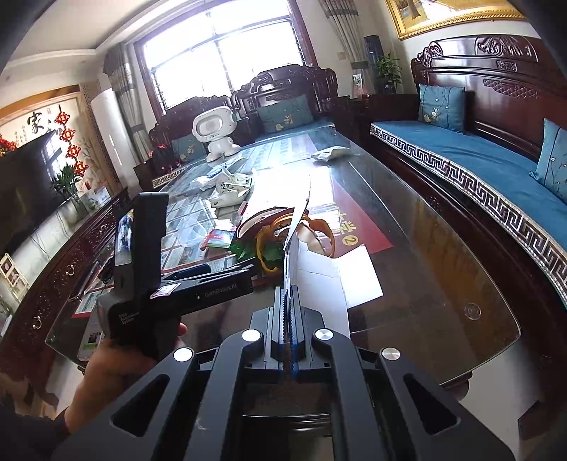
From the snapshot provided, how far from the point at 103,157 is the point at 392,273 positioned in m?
3.090

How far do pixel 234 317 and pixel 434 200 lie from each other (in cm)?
100.2

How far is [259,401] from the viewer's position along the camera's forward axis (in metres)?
0.168

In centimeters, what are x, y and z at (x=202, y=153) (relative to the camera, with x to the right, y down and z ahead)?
(-85.6, -90.8, 210.7)

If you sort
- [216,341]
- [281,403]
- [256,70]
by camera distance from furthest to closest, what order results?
[256,70], [216,341], [281,403]

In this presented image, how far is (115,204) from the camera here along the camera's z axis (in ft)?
5.385

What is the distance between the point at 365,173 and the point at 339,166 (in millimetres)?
105

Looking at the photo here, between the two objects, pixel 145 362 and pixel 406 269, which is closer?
pixel 145 362

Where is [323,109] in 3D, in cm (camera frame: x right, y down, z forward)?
(43.4, -135.8, 197.9)

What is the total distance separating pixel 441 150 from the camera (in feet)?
2.411

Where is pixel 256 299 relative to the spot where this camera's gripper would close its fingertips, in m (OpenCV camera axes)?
(-0.035, 0.046, 0.152)

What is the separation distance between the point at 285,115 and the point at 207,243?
1981 mm

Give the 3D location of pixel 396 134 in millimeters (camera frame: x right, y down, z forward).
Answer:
(683, -619, 1063)

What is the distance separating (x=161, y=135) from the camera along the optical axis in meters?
2.135

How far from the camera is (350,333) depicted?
0.207 meters

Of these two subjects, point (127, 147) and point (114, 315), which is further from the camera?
point (127, 147)

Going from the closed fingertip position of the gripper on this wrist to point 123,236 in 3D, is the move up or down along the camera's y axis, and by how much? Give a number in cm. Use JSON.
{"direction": "up", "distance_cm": 3.8}

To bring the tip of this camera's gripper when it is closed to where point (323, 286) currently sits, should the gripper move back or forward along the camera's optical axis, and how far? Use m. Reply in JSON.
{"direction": "forward", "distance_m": 0.041}

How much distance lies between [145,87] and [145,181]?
1.311 meters

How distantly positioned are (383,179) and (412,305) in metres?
0.345

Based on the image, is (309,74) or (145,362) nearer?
(145,362)

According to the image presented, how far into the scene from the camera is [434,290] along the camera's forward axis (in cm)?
20.8

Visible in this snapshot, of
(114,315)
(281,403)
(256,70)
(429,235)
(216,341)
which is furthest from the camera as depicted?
(256,70)

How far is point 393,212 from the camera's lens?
351 millimetres

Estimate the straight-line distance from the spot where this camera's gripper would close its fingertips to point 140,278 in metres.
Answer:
0.106

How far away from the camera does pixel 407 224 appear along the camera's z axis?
31.5 cm

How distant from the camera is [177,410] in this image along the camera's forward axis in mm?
43
